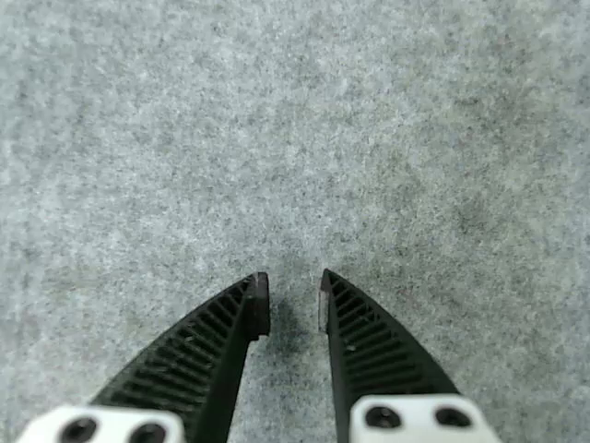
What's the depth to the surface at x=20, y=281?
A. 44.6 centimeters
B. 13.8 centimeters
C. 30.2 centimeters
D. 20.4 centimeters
B.
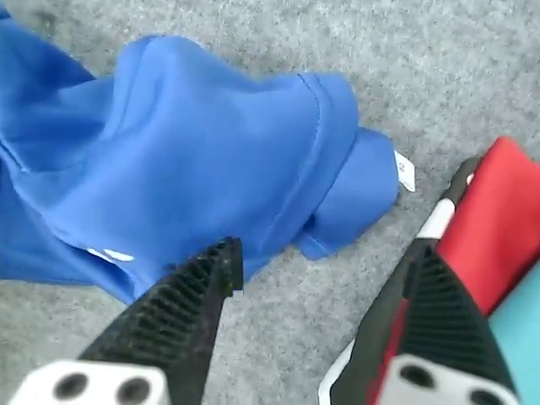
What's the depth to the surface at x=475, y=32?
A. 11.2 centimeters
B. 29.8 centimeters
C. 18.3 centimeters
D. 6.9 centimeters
C.
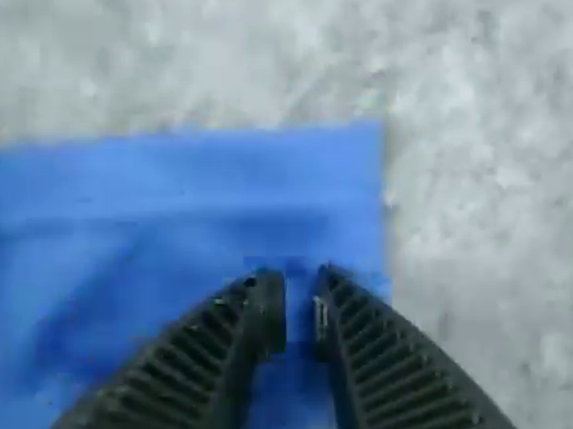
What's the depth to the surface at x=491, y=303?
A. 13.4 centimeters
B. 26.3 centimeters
A.
